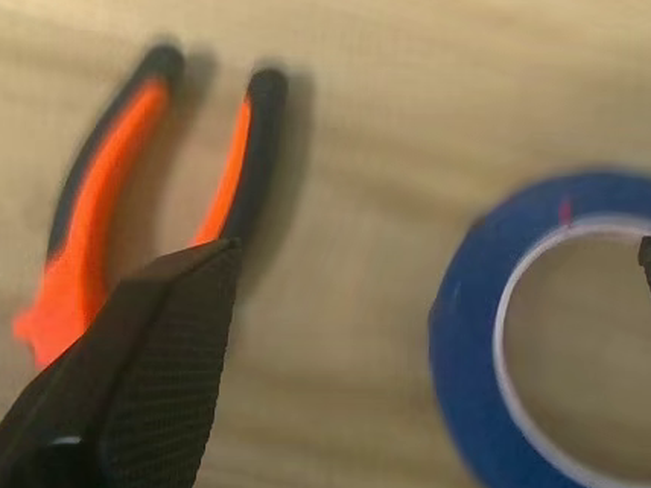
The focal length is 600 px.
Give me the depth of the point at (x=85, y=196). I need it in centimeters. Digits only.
14.4

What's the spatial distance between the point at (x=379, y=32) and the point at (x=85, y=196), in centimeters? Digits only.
9.3

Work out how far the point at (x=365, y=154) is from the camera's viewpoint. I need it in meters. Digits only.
0.162

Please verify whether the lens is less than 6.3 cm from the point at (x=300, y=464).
nope

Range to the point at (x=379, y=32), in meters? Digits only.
0.173

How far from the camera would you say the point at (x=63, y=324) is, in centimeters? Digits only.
13.6

